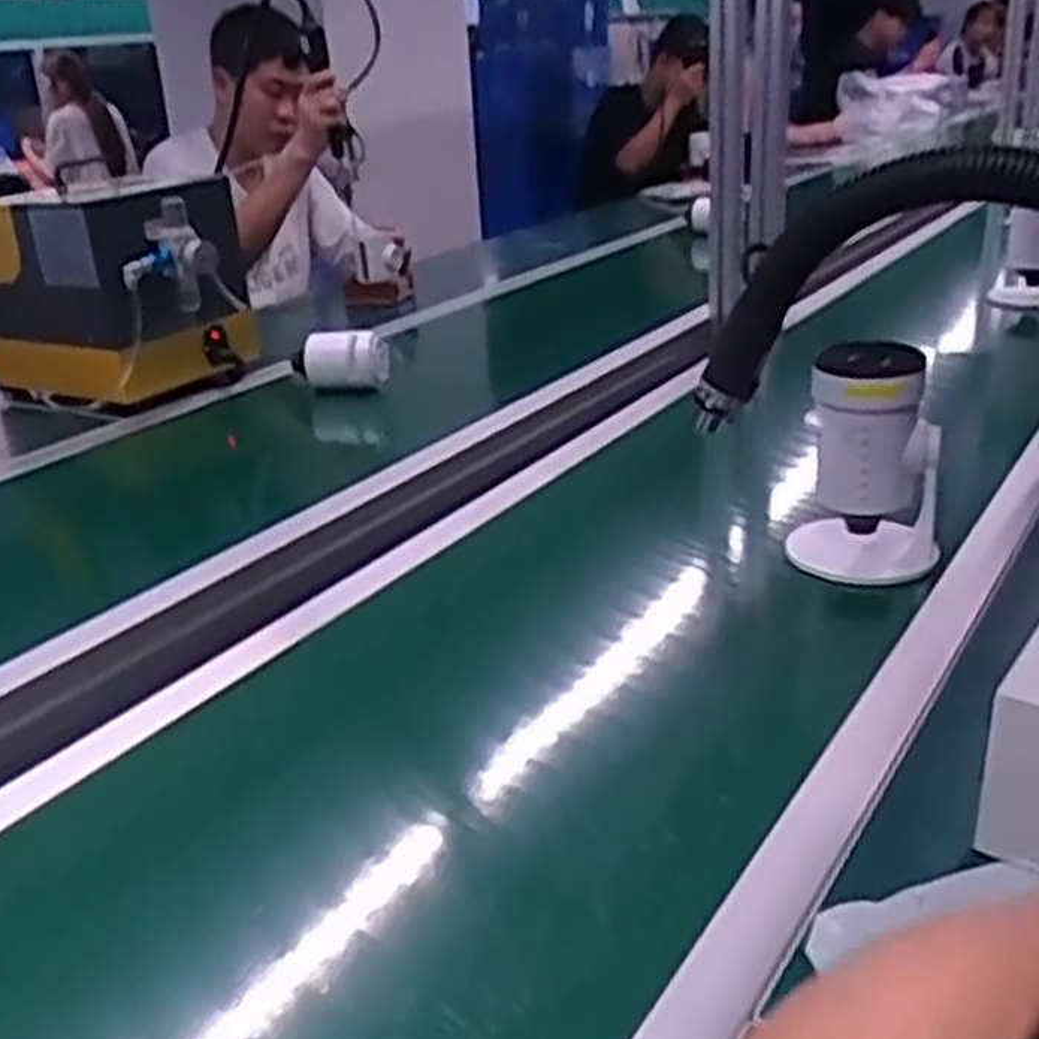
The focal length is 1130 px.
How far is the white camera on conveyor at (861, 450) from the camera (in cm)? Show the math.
Edge pixels: (863, 341), (863, 587)
Physical size: about 20.5 cm
Size in the image = 587 - 341 = 246 px
Depth = focal length * physical size / size in the image = 1130 * 20.5 / 246 = 94.2 cm
